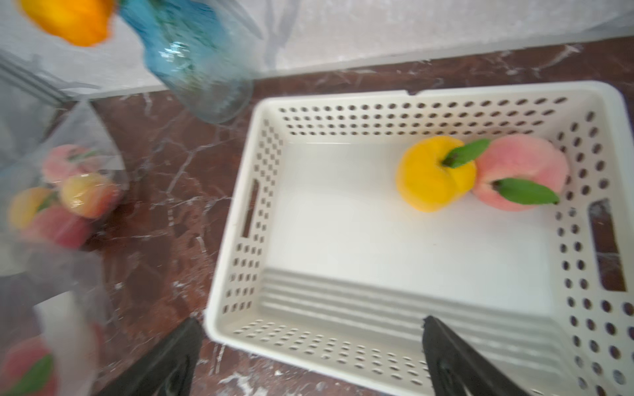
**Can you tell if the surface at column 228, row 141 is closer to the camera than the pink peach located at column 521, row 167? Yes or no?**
No

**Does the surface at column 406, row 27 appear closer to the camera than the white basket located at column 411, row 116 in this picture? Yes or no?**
No

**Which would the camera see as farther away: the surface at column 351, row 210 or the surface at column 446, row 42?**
Looks like the surface at column 446, row 42.

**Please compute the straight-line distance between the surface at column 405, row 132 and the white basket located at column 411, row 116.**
I get 2.7cm.

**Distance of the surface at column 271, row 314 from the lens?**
I'd estimate 28.0cm.

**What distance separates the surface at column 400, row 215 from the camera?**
Roughly 27.5cm from the viewpoint.

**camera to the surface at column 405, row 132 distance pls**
I'd estimate 28.2cm.

